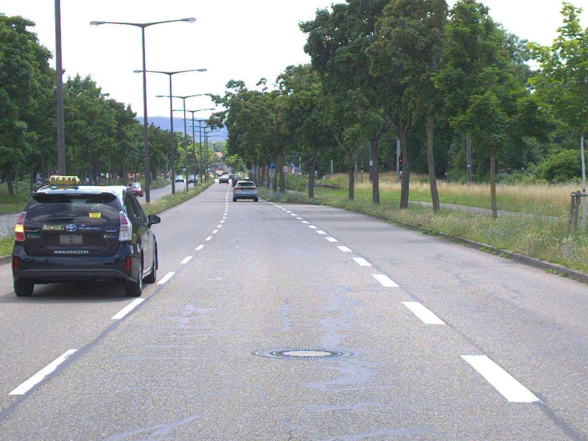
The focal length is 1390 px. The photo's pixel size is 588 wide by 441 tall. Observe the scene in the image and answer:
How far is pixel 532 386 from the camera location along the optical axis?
1114cm

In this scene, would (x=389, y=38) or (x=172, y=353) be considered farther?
(x=389, y=38)

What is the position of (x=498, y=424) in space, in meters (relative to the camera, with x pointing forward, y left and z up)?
(9.30, -1.37, -1.36)

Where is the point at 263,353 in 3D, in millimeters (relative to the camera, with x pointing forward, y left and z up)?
(13136, 291, -1249)

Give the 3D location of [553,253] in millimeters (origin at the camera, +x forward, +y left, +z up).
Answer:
(27952, -5219, -666)

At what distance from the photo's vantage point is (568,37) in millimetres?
31733

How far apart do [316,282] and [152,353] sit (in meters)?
9.87

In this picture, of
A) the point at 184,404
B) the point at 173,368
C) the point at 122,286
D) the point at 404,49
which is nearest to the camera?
the point at 184,404

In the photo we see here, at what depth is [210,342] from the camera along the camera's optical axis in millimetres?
13994

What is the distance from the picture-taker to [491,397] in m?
10.5

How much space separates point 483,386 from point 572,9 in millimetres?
21649

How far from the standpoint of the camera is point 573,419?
31.5 ft

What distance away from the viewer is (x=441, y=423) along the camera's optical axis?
9.32m

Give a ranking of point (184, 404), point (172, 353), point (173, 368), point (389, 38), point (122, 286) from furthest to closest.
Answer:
point (389, 38) > point (122, 286) > point (172, 353) > point (173, 368) > point (184, 404)

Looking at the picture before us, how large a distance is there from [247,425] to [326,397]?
1284 mm

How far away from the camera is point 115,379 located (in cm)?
1129

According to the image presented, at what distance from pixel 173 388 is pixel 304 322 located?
5.51 metres

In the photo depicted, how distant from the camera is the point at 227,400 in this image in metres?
10.2

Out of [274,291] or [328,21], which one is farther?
[328,21]

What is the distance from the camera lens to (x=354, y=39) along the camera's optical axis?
69261 mm

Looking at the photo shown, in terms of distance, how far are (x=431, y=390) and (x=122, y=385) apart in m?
2.42

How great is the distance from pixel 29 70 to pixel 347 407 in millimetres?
72041

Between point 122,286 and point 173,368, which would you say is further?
point 122,286
